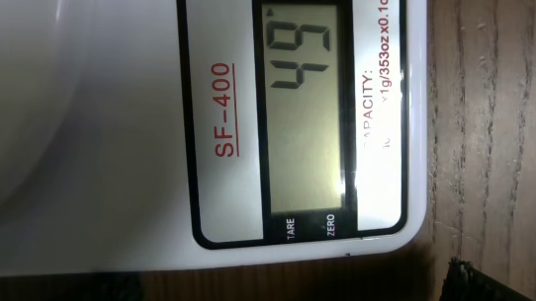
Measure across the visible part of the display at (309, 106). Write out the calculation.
Real span ~ 2.0 cm
Edges: (266, 108), (340, 105)
Span in the image = sqrt((340 - 266)**2 + (108 - 105)**2) = 74 px
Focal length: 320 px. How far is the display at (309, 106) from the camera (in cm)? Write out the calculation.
Depth = focal length * real span / span in the image = 320 * 2.0 / 74 = 8.6 cm
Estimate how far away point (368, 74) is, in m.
0.09
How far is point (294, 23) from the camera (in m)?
0.08
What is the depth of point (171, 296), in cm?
10.5
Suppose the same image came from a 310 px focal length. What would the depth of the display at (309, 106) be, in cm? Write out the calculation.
Depth = focal length * real span / span in the image = 310 * 2.0 / 74 = 8.4 cm
